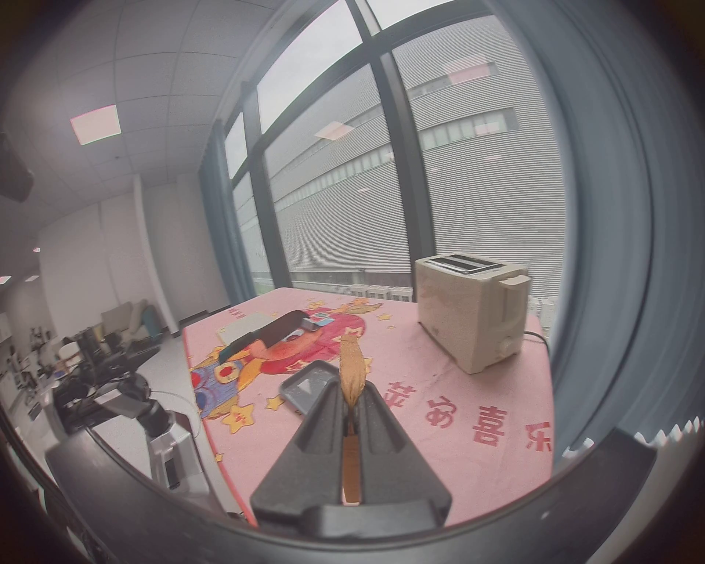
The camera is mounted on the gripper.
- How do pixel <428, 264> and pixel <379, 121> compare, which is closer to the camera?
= pixel <428, 264>
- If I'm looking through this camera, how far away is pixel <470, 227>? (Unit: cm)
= 68.4
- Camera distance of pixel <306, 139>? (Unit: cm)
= 114.8
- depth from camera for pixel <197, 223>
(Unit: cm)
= 293.8
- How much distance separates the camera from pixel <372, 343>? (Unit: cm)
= 41.0
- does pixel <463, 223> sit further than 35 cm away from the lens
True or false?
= true
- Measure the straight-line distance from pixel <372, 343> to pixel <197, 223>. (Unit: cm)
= 412.5
